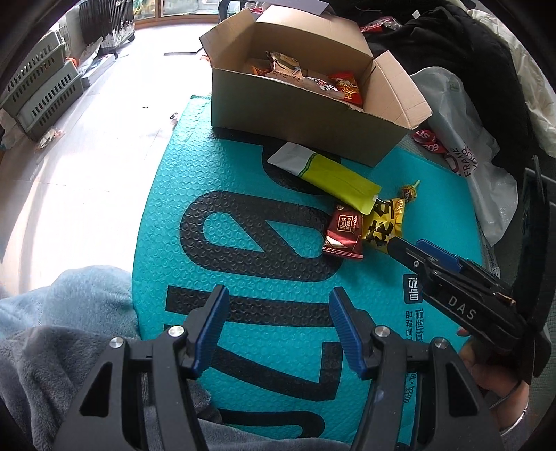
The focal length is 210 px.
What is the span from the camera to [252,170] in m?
0.227

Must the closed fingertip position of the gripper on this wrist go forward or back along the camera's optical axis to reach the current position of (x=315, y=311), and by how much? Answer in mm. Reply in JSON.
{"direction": "forward", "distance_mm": 65}

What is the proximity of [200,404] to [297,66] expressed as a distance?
48.0 cm

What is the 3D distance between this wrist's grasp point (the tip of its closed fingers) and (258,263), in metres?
0.071

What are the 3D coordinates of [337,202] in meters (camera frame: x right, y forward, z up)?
(0.070, 0.239, 0.038)

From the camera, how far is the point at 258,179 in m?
0.225

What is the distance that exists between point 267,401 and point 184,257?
0.161m

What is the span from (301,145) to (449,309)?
0.782 feet

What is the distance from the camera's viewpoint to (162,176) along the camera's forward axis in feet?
0.673

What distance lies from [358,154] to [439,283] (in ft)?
0.674

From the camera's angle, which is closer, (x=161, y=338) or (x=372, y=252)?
(x=161, y=338)

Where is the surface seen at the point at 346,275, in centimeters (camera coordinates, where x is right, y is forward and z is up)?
(7.3, 21.5, -4.4)

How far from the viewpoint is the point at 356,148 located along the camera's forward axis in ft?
0.795

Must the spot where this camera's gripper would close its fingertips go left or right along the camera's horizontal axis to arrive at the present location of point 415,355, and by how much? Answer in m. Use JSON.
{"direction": "right", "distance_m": 0.053}

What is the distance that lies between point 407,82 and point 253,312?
1.165 ft

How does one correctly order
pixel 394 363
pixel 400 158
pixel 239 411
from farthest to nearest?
pixel 400 158
pixel 239 411
pixel 394 363

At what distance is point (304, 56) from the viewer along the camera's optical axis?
30.0 centimetres

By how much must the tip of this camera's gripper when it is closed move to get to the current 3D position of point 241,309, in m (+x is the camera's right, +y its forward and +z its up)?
(-0.032, 0.052, -0.033)

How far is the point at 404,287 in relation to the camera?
0.744 feet

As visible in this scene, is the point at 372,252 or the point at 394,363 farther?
the point at 372,252

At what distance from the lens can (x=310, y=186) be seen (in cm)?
23.8

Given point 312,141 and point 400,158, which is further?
point 400,158

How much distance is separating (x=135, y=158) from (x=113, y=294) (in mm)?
692

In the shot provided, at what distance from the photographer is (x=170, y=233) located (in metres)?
0.189

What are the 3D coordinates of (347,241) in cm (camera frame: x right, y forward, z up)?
(7.0, 20.6, -0.6)

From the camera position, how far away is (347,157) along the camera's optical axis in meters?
0.264

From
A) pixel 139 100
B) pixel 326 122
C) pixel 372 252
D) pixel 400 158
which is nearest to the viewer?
pixel 326 122
